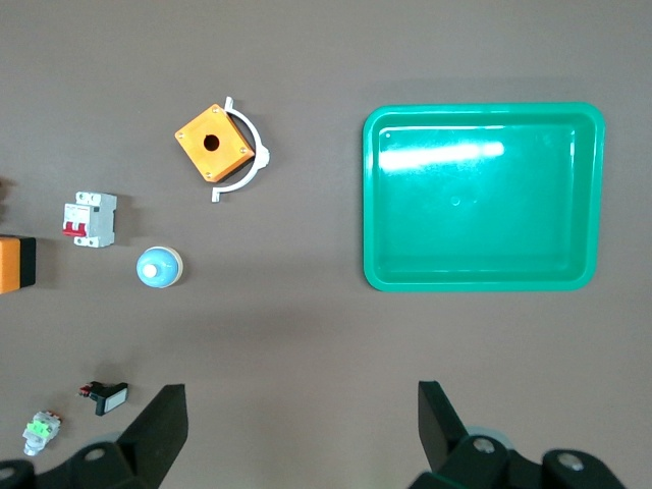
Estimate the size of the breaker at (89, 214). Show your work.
Real size ≈ 7.5 cm
Opposite edges: (88, 245), (91, 193)
Apparent size = √((91 - 88)² + (245 - 193)²) = 52 px
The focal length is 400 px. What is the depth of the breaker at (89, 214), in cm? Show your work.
Distance = focal length × real size / apparent size = 400 × 7.5 / 52 = 57.7 cm
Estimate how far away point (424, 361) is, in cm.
60.9
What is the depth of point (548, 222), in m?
0.575
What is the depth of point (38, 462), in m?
0.656
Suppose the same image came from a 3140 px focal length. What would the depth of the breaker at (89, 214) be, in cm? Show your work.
Distance = focal length × real size / apparent size = 3140 × 7.5 / 52 = 452.9 cm
